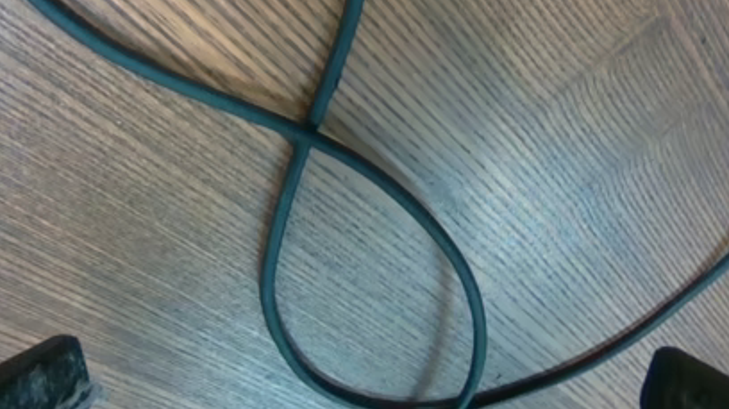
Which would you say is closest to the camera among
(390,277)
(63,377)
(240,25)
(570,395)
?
(63,377)

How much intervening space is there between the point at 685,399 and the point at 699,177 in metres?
0.129

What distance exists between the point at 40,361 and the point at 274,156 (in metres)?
0.077

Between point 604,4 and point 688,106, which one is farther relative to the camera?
point 688,106

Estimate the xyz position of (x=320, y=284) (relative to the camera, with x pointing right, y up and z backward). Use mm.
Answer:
(-13, -24, -176)

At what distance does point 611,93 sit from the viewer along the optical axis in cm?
16.3

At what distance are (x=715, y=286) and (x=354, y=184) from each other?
0.525 ft

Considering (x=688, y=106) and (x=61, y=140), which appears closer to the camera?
(x=61, y=140)

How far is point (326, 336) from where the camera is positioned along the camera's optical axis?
0.188 metres

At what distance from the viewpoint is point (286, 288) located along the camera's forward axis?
0.174 m

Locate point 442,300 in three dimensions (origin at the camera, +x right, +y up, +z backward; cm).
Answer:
(2.6, -3.1, -19.3)

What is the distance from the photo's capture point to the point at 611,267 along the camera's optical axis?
204 millimetres

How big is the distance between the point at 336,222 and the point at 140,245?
52mm

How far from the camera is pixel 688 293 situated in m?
0.223

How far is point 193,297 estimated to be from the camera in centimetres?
16.7

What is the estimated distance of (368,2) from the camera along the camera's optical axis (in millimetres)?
132

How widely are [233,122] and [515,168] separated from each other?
8.2 centimetres

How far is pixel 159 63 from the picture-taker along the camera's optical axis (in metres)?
0.129

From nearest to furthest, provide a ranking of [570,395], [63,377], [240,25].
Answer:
[63,377]
[240,25]
[570,395]

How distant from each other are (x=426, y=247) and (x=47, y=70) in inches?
4.36

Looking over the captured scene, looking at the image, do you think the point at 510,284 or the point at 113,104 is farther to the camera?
the point at 510,284

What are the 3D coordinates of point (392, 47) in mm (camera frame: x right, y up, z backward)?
(7, 39, -140)

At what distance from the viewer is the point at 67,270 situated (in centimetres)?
15.3
